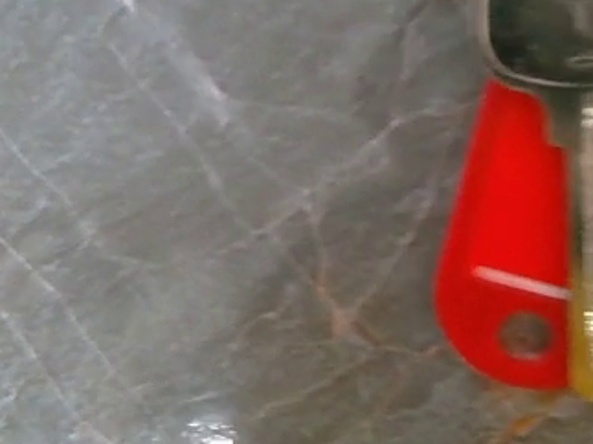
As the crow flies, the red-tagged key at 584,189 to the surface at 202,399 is 5.5 centimeters.
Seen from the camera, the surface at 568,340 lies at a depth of 7.6 centimeters.
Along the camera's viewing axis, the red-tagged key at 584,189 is 7.0 centimeters out.
